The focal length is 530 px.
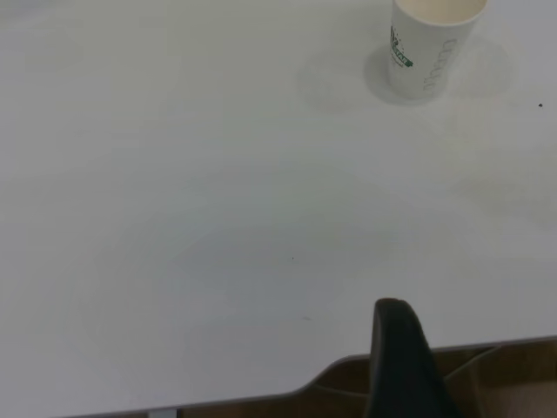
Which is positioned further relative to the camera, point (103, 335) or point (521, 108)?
point (521, 108)

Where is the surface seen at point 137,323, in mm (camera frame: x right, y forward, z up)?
(-133, 483, -98)

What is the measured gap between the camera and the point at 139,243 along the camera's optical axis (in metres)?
0.518

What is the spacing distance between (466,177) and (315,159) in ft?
0.505

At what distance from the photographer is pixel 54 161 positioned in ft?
1.839

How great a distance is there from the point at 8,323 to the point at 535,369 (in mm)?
1099

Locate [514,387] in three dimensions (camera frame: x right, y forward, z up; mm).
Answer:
(503, 1177, -378)

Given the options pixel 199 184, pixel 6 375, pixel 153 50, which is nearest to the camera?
pixel 6 375

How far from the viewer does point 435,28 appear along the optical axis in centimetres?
47.8

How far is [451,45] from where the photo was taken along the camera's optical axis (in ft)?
1.661

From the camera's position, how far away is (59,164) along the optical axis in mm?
559

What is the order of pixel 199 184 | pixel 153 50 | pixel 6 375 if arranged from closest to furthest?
pixel 6 375 < pixel 199 184 < pixel 153 50

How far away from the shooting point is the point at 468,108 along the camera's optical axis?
0.583 metres

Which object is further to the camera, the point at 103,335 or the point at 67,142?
the point at 67,142

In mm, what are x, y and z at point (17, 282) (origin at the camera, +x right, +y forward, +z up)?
(-248, 502, -63)

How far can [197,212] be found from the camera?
53.2 cm

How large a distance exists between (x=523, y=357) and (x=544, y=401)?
99mm

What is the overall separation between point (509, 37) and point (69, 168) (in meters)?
0.516

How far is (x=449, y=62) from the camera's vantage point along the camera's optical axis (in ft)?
1.764

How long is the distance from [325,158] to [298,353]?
0.671ft

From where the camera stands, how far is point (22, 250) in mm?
516

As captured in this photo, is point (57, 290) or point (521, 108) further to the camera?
point (521, 108)

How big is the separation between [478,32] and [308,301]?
386 millimetres
